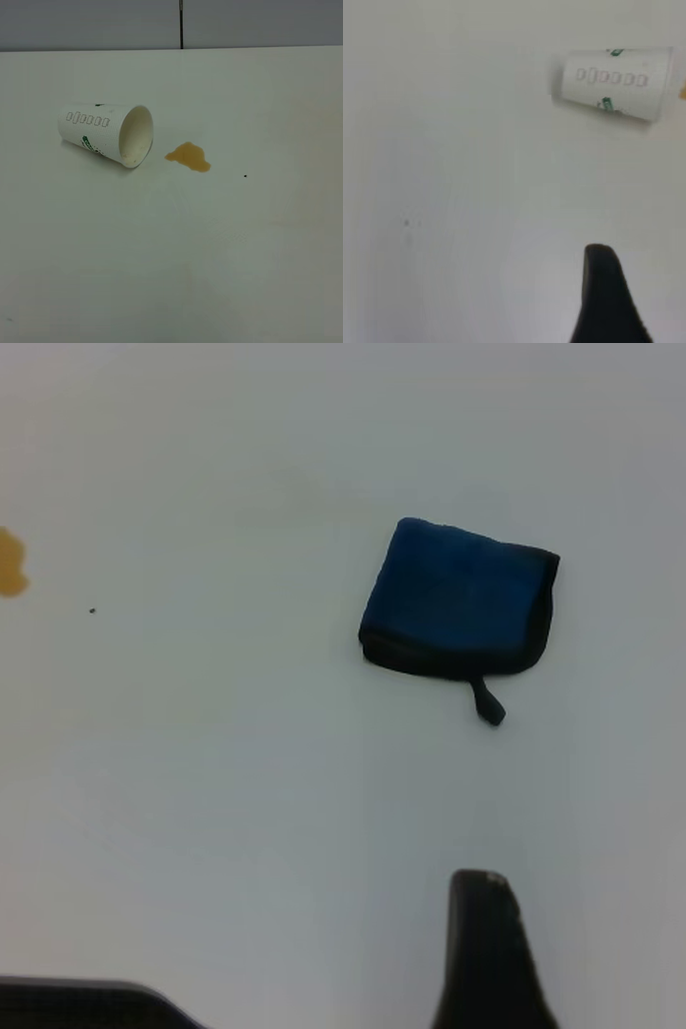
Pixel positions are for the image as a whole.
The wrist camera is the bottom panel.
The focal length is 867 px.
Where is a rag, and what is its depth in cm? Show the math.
Location: (462, 615)
Edge pixels: (376, 584), (545, 648)
Apparent size = √((545 - 376)² + (648 - 584)²) = 181 px
True size ≈ 11.7 cm
Depth = focal length × true size / apparent size = 867 × 11.7 / 181 = 56.0 cm
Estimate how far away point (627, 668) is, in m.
0.56
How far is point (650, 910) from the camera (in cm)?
48.0
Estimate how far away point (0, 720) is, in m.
0.54
